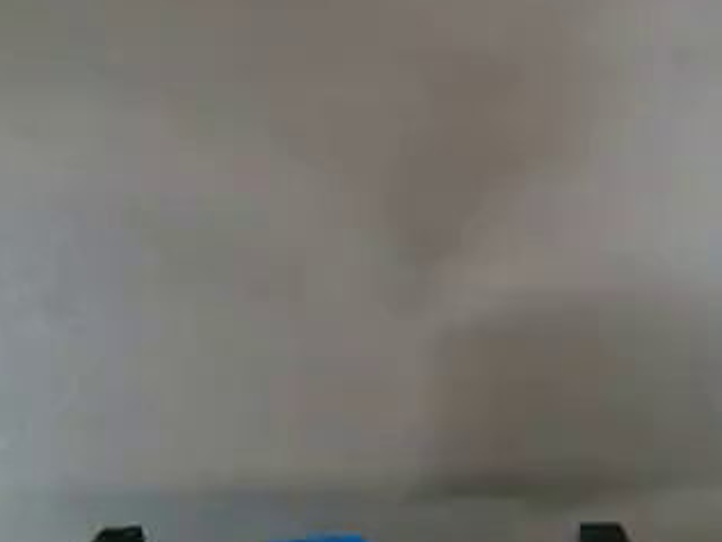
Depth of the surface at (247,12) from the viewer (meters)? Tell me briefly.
Seen from the camera, the surface at (247,12) lies at a depth of 0.175 meters.
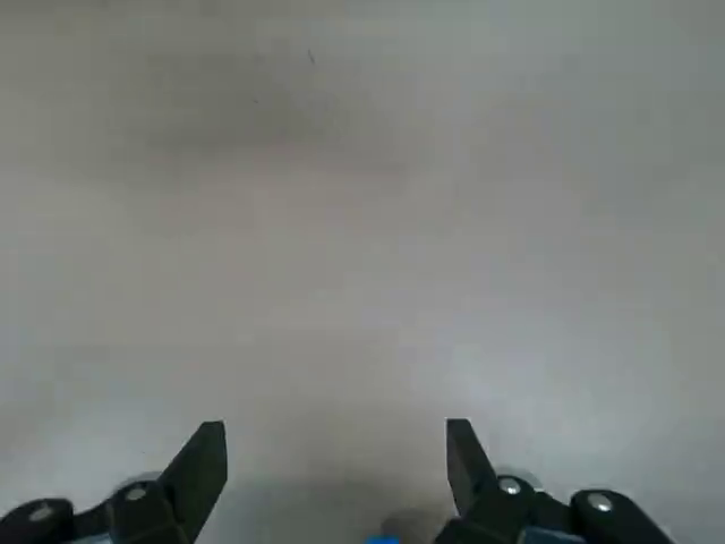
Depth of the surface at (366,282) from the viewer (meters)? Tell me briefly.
Seen from the camera, the surface at (366,282) lies at a depth of 0.251 meters.
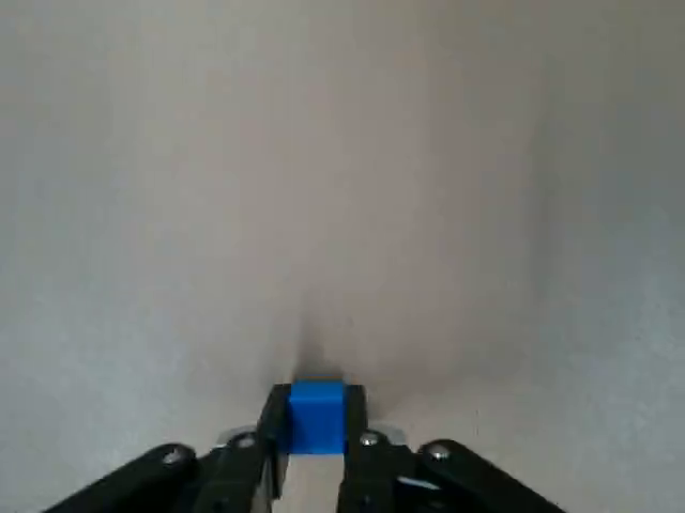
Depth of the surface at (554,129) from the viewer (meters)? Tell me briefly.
Seen from the camera, the surface at (554,129) lies at a depth of 0.168 meters.
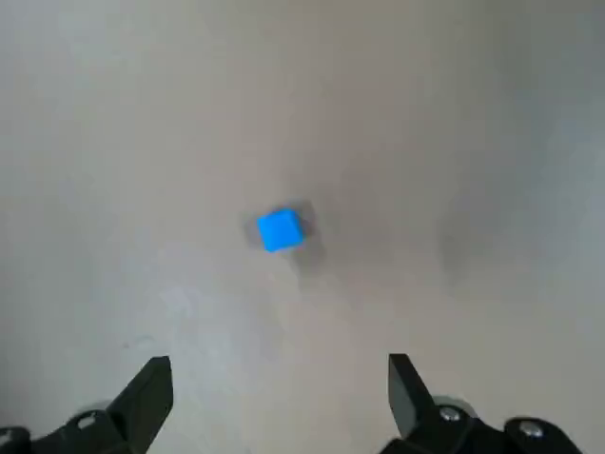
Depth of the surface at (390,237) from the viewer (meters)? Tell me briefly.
Seen from the camera, the surface at (390,237) lies at a depth of 0.218 meters.
